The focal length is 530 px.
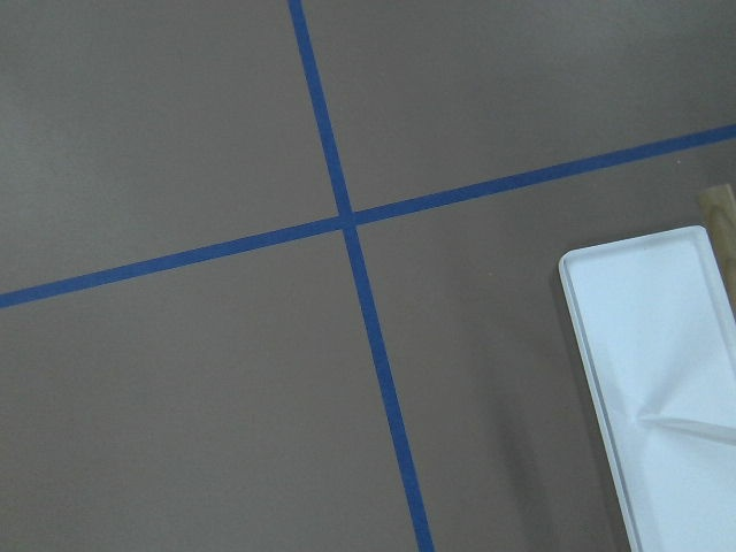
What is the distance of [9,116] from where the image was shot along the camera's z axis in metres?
0.413

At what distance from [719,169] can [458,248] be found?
7.69 inches

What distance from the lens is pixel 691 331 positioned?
1.189ft

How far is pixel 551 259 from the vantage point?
377mm

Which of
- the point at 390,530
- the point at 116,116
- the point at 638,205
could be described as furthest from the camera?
the point at 116,116

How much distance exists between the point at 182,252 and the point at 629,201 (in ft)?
1.062

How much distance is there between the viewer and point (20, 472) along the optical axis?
371 millimetres

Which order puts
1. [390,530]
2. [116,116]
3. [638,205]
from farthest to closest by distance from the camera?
1. [116,116]
2. [638,205]
3. [390,530]

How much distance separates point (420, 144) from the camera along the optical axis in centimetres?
39.4

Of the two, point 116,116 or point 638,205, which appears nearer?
point 638,205

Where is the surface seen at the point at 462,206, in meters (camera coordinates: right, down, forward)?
(0.068, -0.052, 0.386)

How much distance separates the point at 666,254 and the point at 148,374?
37.2cm

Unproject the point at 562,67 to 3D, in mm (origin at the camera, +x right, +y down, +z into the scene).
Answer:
(145, -158, 398)

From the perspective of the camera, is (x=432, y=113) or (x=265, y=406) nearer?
(x=265, y=406)

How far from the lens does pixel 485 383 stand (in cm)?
36.6

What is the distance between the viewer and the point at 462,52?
40.4 centimetres

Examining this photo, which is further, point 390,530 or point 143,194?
point 143,194

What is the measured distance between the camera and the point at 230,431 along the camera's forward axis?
369 millimetres

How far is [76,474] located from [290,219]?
23.2 centimetres

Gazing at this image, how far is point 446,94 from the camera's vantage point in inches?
15.71

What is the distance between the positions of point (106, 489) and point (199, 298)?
145 mm

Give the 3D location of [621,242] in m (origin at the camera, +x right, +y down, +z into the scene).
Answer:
(0.177, -0.026, 0.374)

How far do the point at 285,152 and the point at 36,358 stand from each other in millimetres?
233
